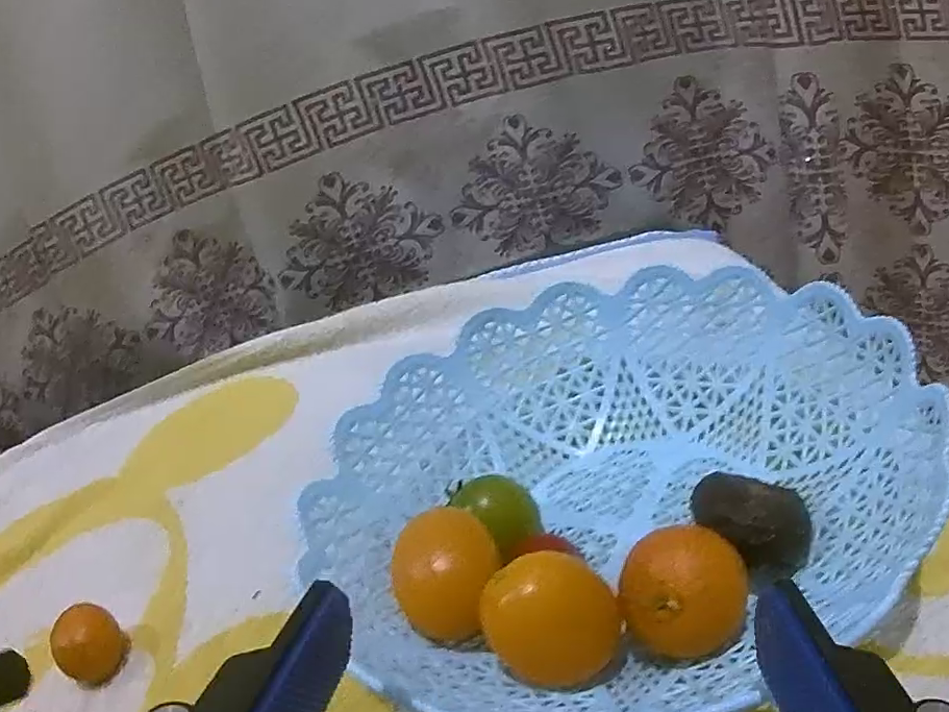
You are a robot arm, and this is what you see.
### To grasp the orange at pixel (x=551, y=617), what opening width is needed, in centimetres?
I'd say 3.6 cm.

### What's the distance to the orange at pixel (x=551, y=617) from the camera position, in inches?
About 6.5 in from the camera.

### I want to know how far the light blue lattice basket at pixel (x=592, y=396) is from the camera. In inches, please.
Approximately 11.3 in.

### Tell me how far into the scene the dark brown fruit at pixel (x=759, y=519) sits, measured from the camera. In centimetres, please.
Around 18.6 cm.

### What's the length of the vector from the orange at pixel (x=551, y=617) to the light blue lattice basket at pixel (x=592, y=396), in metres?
Somewhere around 0.138 m.

